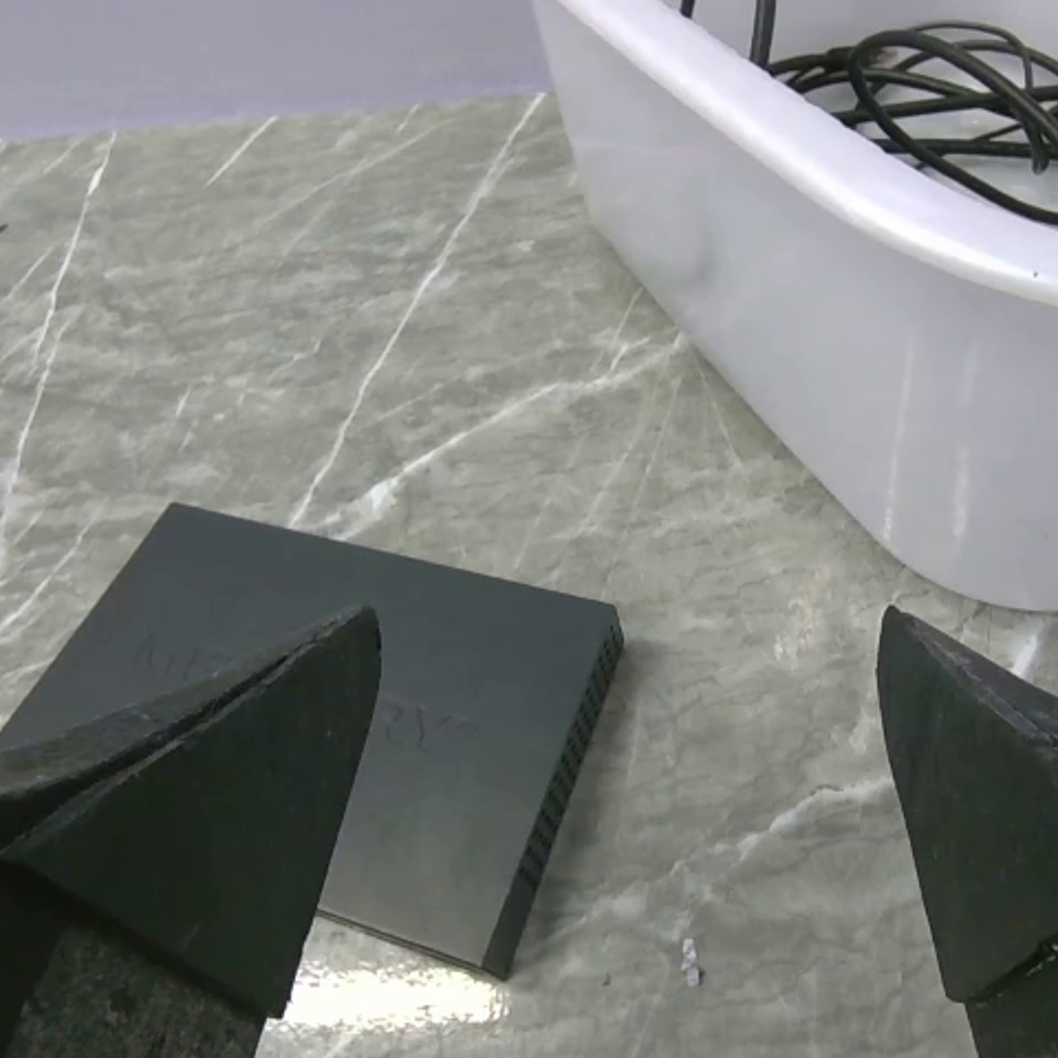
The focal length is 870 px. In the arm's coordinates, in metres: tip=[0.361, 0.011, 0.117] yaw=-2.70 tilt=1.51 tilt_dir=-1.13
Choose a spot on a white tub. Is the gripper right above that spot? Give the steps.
White tub: at (1056, 417)
Spot straight below the gripper: (676, 828)
Offset right in the image ≈ 0.089 m
Offset up in the image ≈ 0.052 m
Image right, in the arm's axes = (cos(yaw), sin(yaw)) = (cos(-2.70), sin(-2.70)) = (-0.904, -0.427)
Image up, in the arm's axes = (-sin(yaw), cos(yaw)) = (0.427, -0.904)
Move = offset right × image right + offset up × image up = 0.089 × (-0.904, -0.427) + 0.052 × (0.427, -0.904) = (-0.058, -0.085) m
Target = tip + move = (0.361, 0.011) + (-0.058, -0.085) = (0.303, -0.074) m
Distance to move = √((-0.058)² + (-0.085)²) = 0.103 m
Lined up (within 0.02 m)? 0.103 ≥ 0.02, so no
